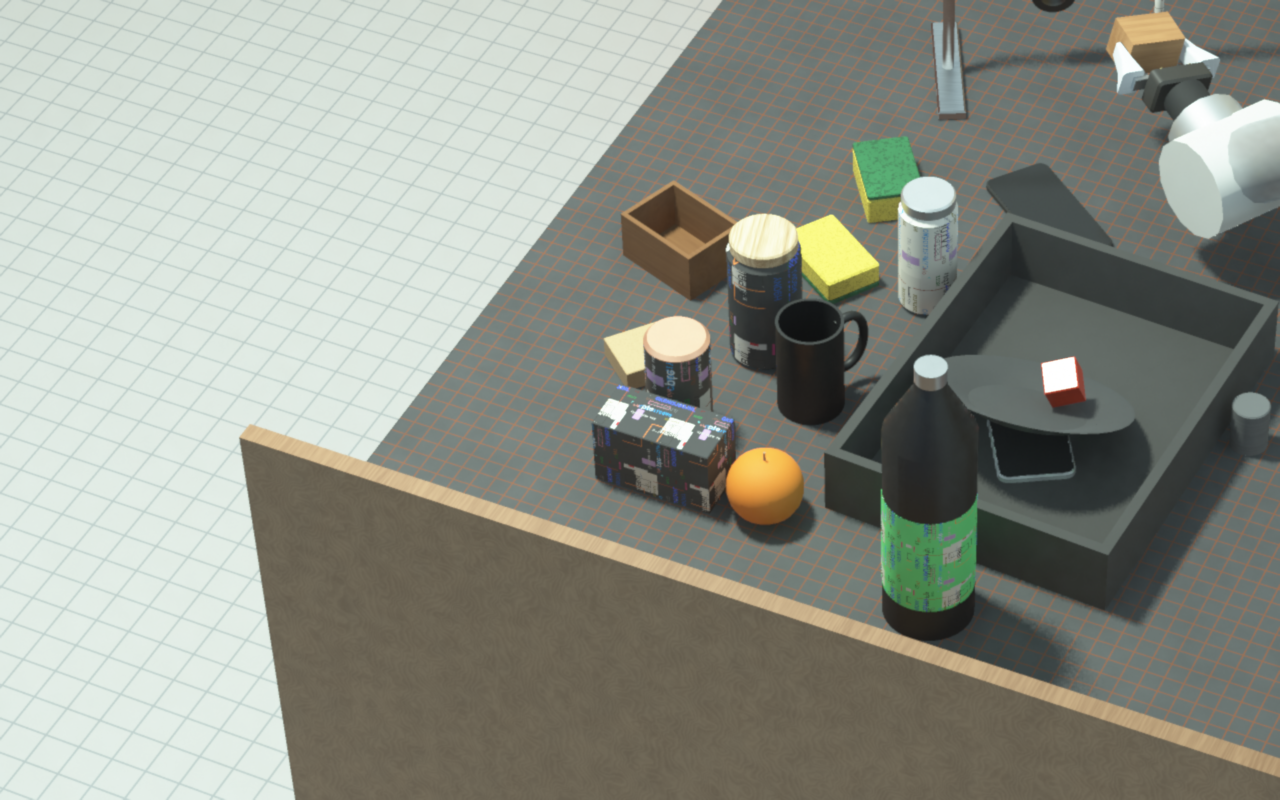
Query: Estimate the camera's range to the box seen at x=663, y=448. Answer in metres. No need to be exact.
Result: around 3.8m
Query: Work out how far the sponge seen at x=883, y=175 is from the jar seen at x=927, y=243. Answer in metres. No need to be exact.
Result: around 0.2m
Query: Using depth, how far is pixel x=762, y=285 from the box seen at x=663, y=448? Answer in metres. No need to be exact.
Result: around 0.2m
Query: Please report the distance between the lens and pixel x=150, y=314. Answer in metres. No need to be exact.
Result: around 5.4m
